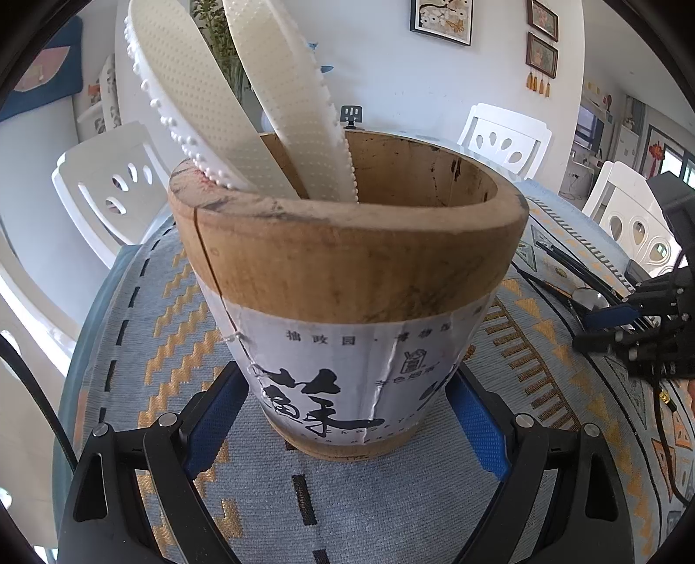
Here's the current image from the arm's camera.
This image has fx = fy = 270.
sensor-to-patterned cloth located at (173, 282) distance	0.196 metres
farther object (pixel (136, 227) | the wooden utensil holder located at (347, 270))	Pixel (136, 227)
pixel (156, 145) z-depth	0.506 metres
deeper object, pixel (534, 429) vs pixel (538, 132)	Pixel (538, 132)
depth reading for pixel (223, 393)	0.085 metres
